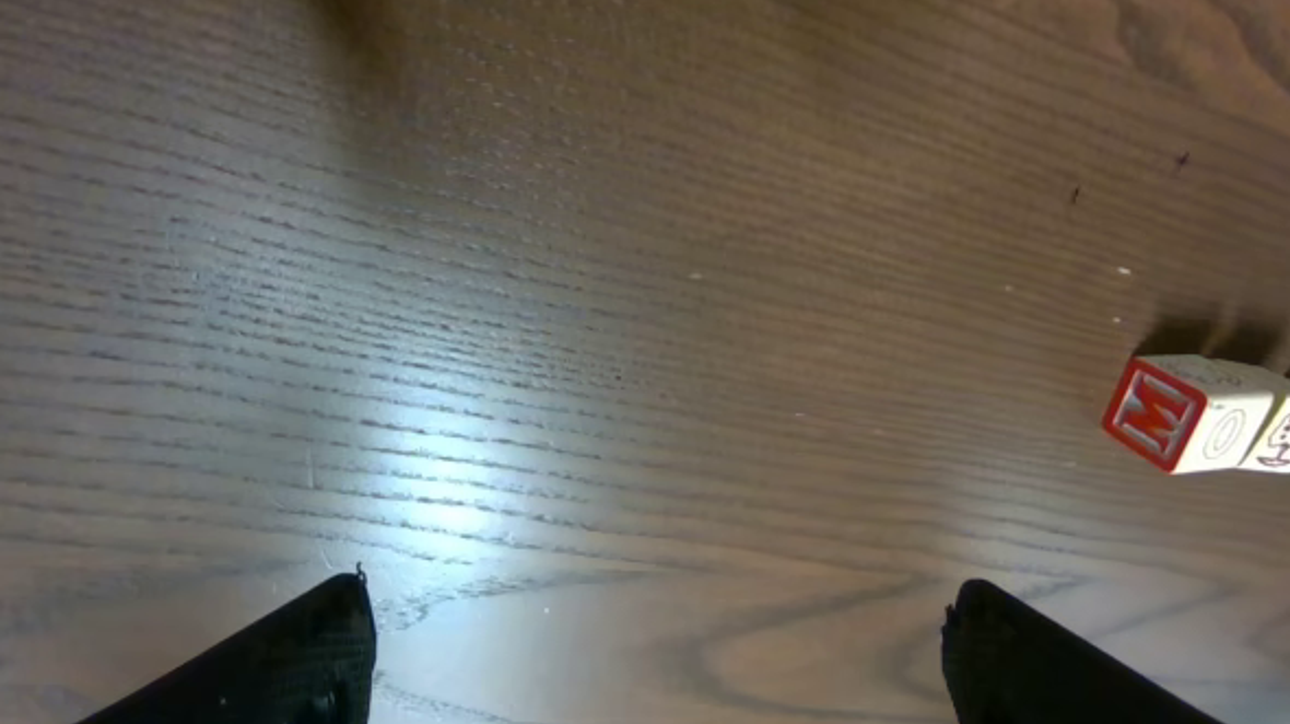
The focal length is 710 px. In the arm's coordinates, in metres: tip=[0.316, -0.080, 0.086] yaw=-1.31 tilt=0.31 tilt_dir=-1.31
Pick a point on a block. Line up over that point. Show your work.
Block: pixel (1188, 410)
Going straight down, the gripper lands at: (539, 336)
Error right in the image ~ 0.200 m
Error up in the image ~ -0.037 m
Image right, in the arm's axes = (cos(yaw), sin(yaw)) = (cos(-1.31), sin(-1.31)) = (0.258, -0.966)
Image up, in the arm's axes = (-sin(yaw), cos(yaw)) = (0.966, 0.258)
Move = error right * image right + error up * image up = 0.200 * (0.258, -0.966) + (-0.037) * (0.966, 0.258) = (0.016, -0.203) m
Target = tip + move = (0.316, -0.080) + (0.016, -0.203) = (0.332, -0.283) m
Length of the move = sqrt(0.016**2 + (-0.203)**2) = 0.204 m
Lined up before moving (within 0.02 m)? 0.204 >= 0.02, so no
